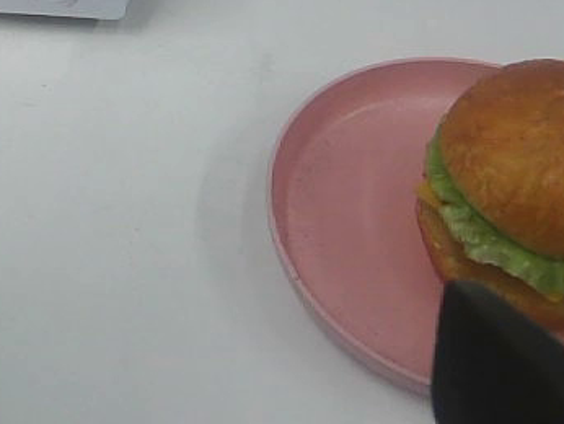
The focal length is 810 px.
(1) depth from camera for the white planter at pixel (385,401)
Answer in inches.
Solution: no white planter in this image
(2) Guess how far the spot at (155,31) is from the lens. Answer in inches.
Solution: 20.4 inches
(3) Camera-to-round pink plate at pixel (349,201) range? Answer in inches.
Solution: 17.1 inches
(4) depth from camera for the burger
Answer in inches.
Solution: 12.8 inches
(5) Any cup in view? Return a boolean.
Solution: false
